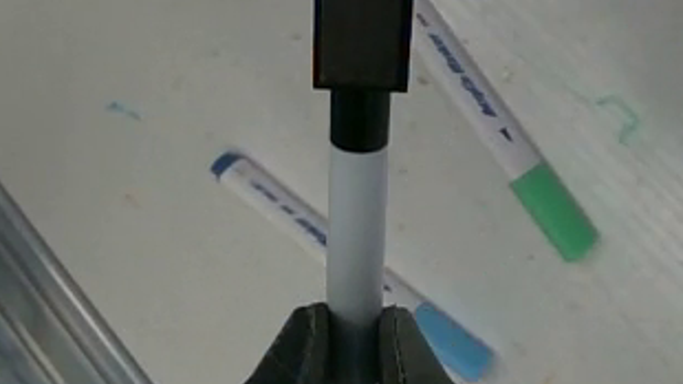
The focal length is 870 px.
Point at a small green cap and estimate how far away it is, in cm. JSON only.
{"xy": [549, 201], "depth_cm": 26.7}
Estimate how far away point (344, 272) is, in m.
0.132
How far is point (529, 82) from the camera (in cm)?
27.0
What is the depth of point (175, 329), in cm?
36.3
